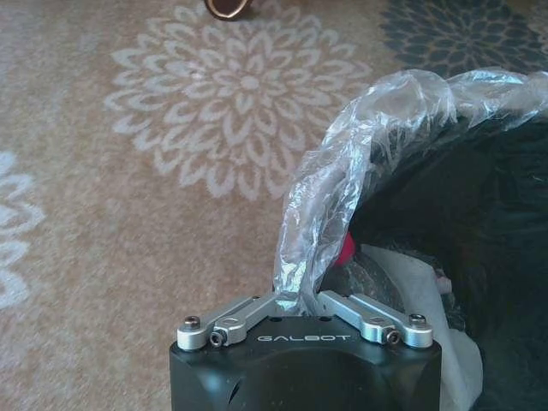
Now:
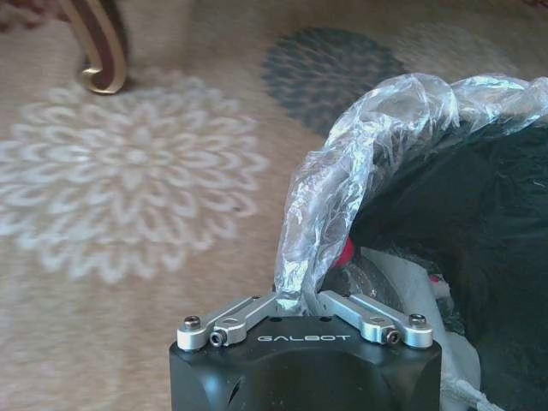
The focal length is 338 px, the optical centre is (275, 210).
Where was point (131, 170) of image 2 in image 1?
[243, 95]
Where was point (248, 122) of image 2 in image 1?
[364, 68]
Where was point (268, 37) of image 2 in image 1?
out of view
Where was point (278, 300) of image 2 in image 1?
moved
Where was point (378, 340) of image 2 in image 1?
moved
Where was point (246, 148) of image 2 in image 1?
[359, 94]
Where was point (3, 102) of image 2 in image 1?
[131, 12]
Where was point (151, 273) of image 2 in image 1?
[254, 196]
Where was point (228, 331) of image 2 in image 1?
moved
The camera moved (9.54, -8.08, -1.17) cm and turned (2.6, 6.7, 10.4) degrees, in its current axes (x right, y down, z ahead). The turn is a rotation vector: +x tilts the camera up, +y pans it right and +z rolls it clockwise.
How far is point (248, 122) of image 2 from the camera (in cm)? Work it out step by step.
In image 1: (364, 68)
Lens distortion: small
Without the rotation = (364, 68) rotated by (-2.6, -6.7, -10.4) degrees = (297, 79)
Parallax in x = 297 − 248 = 49 px
Pixels from centre = 297 − 275 = 22 px
Depth = (focal length × move right − pixels from centre × move ahead) ÷ parallax = (338 × 9.54 − 22 × (-1.17)) ÷ 49 = (3224.52 − (-25.74)) ÷ 49 = 3250.26 ÷ 49 = 66.3 cm
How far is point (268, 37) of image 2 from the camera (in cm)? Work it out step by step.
In image 1: out of view, so can't triangulate
Estimated depth ≈ 79.3 cm
